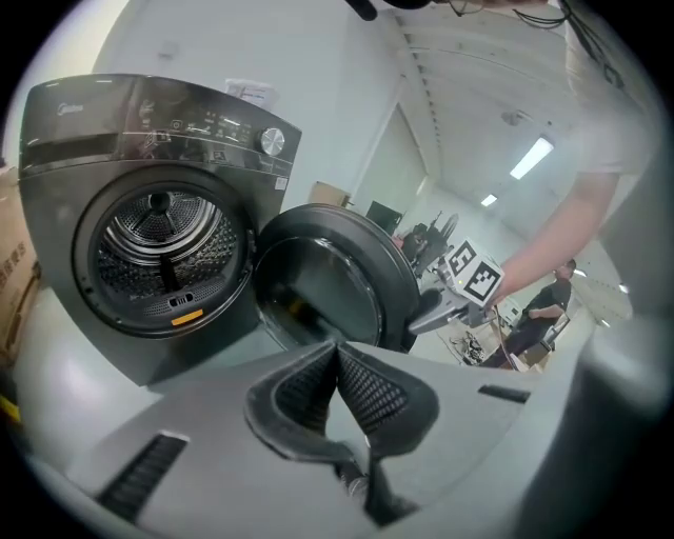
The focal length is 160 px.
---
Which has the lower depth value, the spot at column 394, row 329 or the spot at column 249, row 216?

The spot at column 394, row 329 is in front.

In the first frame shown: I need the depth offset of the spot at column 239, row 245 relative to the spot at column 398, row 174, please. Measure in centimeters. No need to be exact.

Around -258 cm, I think.

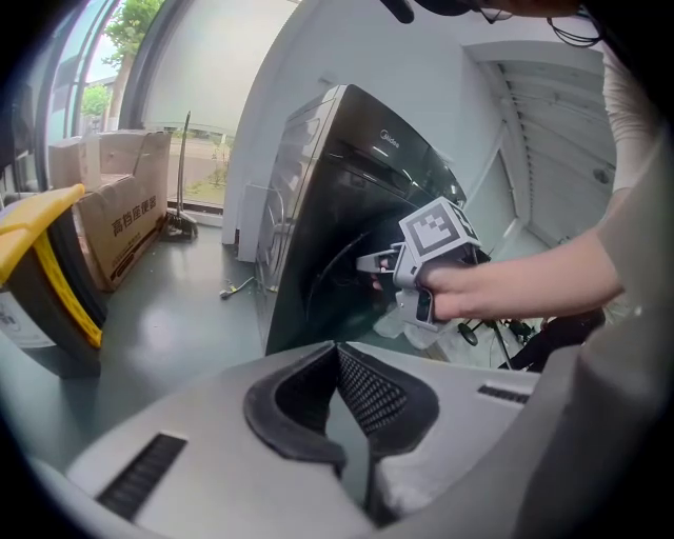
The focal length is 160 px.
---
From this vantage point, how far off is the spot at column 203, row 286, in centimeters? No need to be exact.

Around 71 cm.

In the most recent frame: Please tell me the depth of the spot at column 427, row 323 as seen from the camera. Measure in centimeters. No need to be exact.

It's roughly 19 cm from the lens.

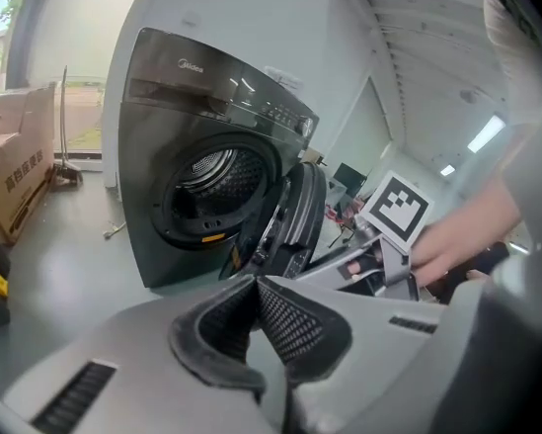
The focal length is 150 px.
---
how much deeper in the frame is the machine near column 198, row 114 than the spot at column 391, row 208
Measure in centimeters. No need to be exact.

11 cm, approximately.

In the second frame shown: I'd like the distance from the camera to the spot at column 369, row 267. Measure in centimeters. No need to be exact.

I'd say 26 cm.

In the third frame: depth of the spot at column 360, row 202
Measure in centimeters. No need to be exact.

308 cm, roughly.

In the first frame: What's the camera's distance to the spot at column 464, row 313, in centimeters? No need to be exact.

Close to 23 cm.

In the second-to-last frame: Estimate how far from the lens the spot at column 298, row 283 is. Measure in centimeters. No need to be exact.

Roughly 38 cm from the viewpoint.

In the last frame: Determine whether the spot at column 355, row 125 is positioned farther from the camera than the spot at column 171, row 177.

Yes

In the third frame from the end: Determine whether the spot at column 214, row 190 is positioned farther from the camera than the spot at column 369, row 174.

No

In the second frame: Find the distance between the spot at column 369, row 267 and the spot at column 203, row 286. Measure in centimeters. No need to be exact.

Somewhere around 90 cm.

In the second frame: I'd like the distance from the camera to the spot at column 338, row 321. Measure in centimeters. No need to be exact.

I'd estimate 61 cm.

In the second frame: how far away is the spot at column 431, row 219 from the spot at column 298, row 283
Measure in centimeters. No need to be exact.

Somewhere around 31 cm.

